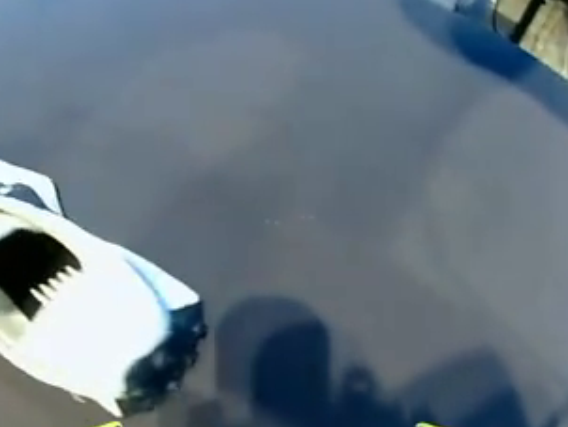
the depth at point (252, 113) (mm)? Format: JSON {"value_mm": 292}
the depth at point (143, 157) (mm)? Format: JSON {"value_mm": 282}
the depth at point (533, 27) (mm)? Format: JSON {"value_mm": 1418}
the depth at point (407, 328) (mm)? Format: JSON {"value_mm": 229}
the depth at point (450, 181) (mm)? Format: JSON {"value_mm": 267}
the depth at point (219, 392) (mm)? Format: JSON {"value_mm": 217}
